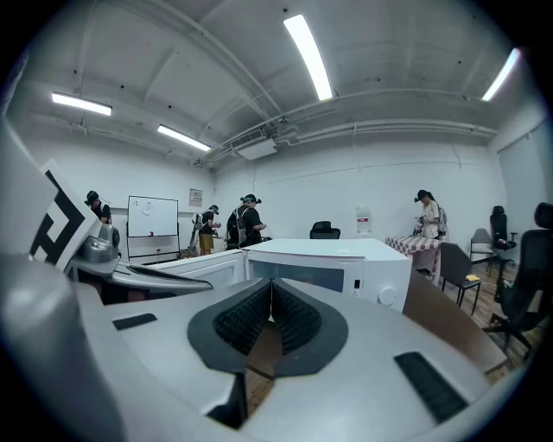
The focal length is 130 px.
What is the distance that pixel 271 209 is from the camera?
318.9 cm

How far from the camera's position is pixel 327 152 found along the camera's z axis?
2567mm

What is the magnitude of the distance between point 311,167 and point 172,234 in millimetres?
3712

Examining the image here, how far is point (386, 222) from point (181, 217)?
16.665ft

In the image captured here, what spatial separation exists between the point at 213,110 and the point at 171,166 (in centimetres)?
217.2

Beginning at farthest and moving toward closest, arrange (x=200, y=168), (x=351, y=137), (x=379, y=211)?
(x=200, y=168)
(x=351, y=137)
(x=379, y=211)

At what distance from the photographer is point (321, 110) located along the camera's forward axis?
2093 millimetres

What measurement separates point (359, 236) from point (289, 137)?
7.844ft

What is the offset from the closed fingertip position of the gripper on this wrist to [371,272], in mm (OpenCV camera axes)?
(203, 58, 111)

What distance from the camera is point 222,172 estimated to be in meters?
4.20

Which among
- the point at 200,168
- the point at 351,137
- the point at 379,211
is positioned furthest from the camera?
the point at 200,168

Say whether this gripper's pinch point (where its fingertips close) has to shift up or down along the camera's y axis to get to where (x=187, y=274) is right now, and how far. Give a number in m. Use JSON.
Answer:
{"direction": "down", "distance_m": 0.075}

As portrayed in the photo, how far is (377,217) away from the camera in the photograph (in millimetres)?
2059

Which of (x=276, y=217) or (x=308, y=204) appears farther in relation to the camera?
(x=276, y=217)

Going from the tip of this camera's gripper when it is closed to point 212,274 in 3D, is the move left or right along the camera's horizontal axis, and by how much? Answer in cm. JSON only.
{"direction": "left", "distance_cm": 15.7}

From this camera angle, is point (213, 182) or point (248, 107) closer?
point (248, 107)

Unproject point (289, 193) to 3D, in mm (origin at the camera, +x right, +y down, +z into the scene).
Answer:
(319, -551, 2983)

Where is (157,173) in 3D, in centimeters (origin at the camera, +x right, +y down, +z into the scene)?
(-327.0, -121.3, 280.0)

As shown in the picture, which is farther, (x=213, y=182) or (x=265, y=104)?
(x=213, y=182)

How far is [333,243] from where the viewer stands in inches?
17.71

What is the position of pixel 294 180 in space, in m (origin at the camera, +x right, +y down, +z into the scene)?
(0.437, -0.848, 2.932)

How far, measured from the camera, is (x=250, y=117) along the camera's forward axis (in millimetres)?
2455

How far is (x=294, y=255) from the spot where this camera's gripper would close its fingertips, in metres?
0.23

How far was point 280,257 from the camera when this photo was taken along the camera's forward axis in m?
0.34

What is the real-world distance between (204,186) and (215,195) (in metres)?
0.50

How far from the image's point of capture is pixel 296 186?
9.514ft

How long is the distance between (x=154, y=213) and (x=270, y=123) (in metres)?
3.38
